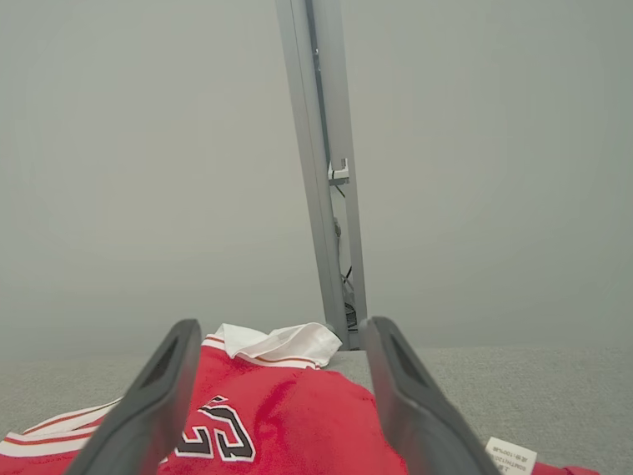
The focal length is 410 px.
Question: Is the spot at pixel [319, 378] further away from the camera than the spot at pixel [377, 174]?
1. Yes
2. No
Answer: 2. No

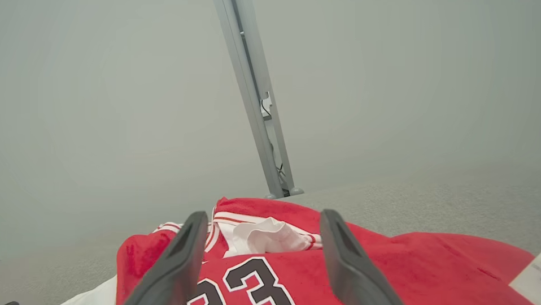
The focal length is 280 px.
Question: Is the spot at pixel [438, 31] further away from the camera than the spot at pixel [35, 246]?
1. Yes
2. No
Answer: 2. No

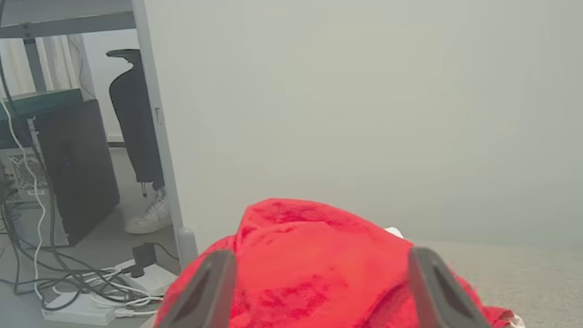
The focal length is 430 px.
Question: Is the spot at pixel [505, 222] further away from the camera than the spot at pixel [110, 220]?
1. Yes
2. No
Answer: 2. No

